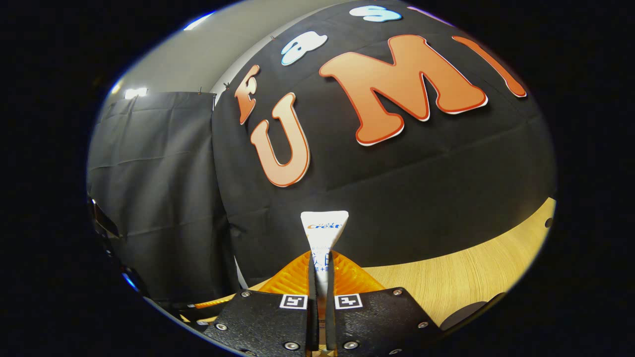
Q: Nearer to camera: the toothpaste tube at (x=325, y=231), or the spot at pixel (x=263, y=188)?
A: the toothpaste tube at (x=325, y=231)
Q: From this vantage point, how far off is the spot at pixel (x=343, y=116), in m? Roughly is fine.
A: 0.38 m
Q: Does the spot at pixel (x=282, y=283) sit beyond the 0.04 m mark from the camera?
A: yes
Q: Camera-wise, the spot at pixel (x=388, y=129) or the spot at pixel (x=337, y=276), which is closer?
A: the spot at pixel (x=337, y=276)
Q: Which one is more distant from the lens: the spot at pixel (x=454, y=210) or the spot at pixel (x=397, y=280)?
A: the spot at pixel (x=397, y=280)
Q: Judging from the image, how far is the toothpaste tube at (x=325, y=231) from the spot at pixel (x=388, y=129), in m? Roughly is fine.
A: 0.30 m
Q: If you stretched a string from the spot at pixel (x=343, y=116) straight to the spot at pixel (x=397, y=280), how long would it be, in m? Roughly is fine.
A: 0.53 m
